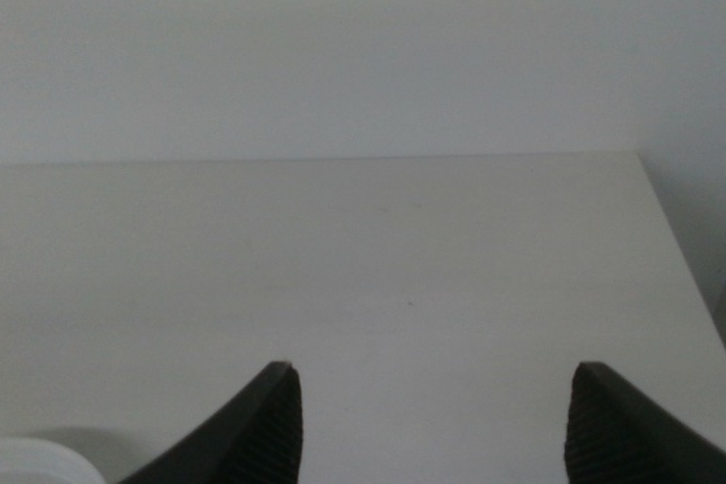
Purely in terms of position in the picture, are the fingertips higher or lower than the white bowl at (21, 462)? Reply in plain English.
The fingertips are higher in the picture.
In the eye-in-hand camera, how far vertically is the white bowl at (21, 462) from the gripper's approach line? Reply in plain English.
Offset is 7.8 inches down.
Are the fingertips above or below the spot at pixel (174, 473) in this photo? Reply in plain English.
In the photo, the fingertips are above the spot at pixel (174, 473).
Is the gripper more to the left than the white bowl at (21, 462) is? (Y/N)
N
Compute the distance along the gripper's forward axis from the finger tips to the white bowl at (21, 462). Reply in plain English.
Roughly 8.5 inches ahead of the tips.
